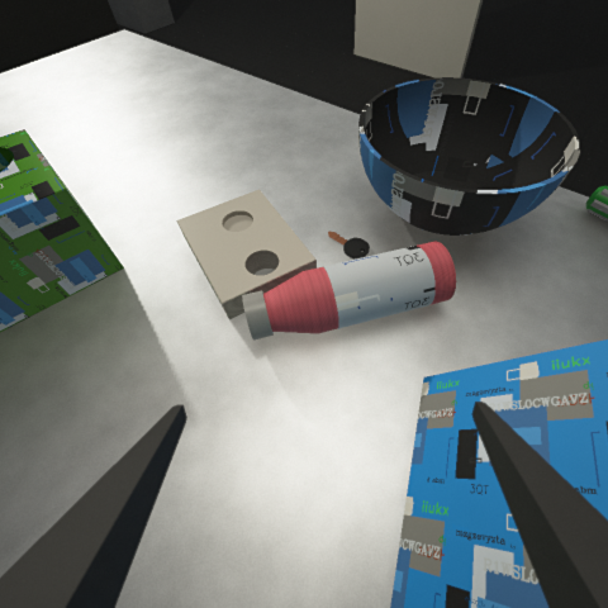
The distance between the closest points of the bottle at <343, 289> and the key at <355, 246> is 27 mm.
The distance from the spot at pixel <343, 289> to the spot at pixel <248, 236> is 100 mm.
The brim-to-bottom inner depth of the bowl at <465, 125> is 68 mm.
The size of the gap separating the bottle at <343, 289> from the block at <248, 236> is 6 mm.
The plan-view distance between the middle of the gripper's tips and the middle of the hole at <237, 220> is 193 mm.
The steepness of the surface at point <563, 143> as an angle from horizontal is 85°.
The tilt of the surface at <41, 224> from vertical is 0°.
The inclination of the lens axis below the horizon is 55°.
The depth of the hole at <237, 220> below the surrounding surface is 5 mm.
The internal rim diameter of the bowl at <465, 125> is 153 mm.
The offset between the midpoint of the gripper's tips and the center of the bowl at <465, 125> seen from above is 244 mm.
